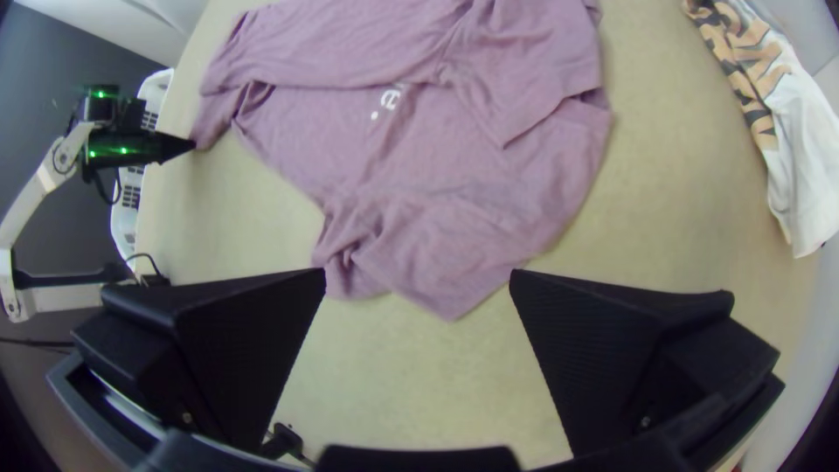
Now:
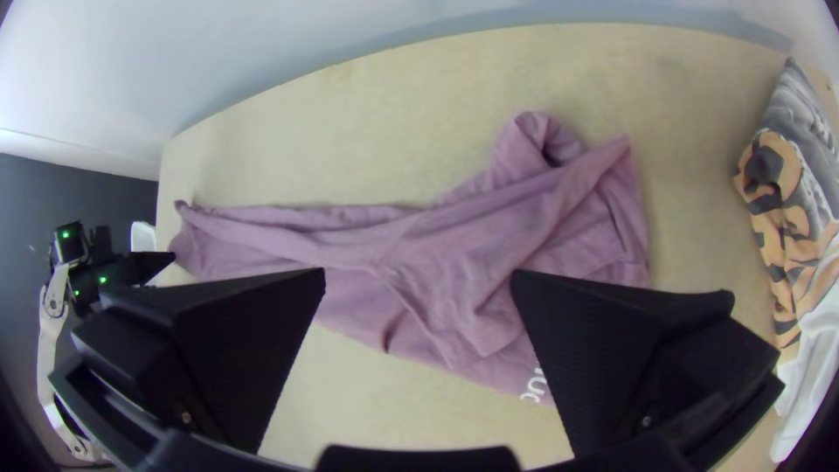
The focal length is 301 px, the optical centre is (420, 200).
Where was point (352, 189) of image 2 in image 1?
out of view
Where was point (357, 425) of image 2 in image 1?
[360, 153]
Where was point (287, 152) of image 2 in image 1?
out of view
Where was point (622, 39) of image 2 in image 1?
out of view
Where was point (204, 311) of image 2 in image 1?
on the gripper
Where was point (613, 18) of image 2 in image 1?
out of view
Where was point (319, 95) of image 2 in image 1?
out of view
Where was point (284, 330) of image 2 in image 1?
on the gripper
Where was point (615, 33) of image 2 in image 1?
out of view
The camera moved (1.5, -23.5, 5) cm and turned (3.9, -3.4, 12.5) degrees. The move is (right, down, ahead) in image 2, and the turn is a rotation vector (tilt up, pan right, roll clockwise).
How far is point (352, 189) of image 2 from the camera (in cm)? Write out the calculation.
In image 1: out of view, so can't triangulate
Depth: about 25.5 cm
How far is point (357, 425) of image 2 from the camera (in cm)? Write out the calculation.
In image 1: (360, 153)
Lens distortion: too large to triangulate
Depth: about 22.9 cm
